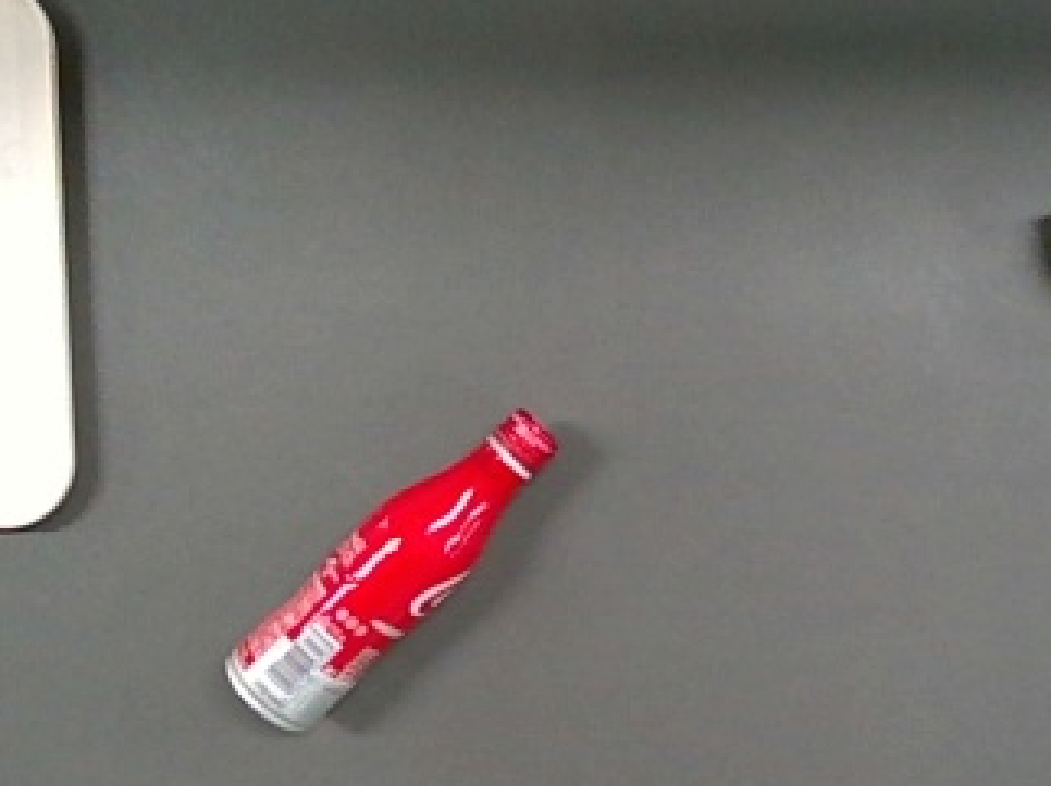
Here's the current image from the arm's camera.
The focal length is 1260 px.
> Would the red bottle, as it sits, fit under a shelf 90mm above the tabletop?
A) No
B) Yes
B
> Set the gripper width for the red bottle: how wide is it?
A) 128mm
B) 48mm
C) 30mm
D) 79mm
B
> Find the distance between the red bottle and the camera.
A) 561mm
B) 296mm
A
